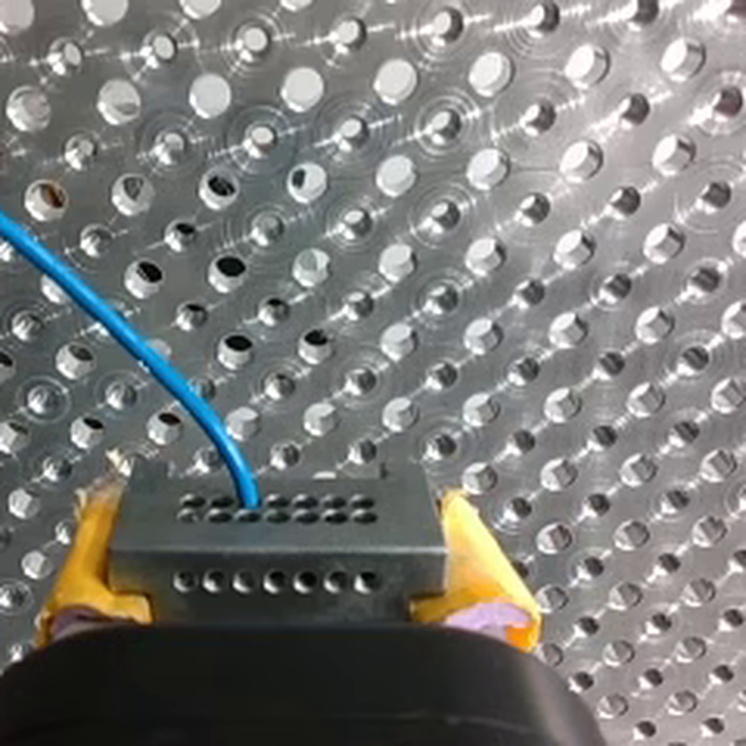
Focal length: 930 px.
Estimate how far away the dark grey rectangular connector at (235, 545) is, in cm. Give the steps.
Actual size ~ 4.0 cm
Endpoints: (113, 545), (442, 545)
Size in pixels = 442 - 113 = 329 px
Distance = focal length * actual size / size in pixels = 930 * 4.0 / 329 = 11.3 cm
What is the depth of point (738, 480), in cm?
24.4
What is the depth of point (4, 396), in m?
0.237
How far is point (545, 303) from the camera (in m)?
0.223
